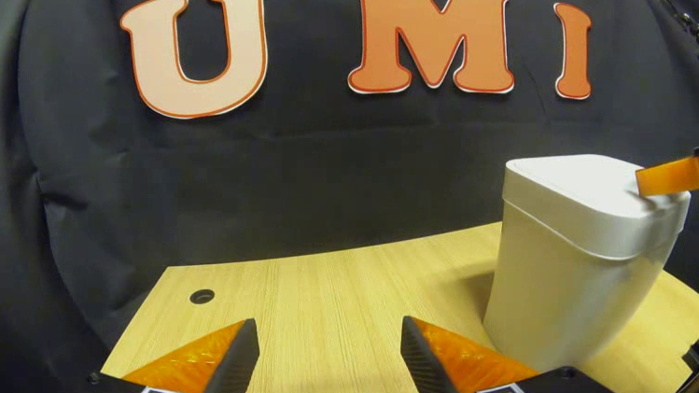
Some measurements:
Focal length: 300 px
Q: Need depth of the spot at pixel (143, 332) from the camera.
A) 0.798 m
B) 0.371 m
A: B)
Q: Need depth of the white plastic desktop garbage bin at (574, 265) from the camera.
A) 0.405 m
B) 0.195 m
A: B)
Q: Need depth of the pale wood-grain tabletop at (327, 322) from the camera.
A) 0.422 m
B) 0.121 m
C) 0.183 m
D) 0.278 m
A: A)
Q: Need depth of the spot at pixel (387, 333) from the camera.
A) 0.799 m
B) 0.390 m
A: B)
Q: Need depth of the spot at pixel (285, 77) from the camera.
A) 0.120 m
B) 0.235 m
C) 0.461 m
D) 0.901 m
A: C)
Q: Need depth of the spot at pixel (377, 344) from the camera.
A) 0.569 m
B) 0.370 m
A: B)
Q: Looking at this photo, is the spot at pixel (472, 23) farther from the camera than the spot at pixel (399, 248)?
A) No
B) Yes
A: A)
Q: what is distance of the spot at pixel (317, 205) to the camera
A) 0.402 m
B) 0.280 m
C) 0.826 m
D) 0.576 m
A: D)
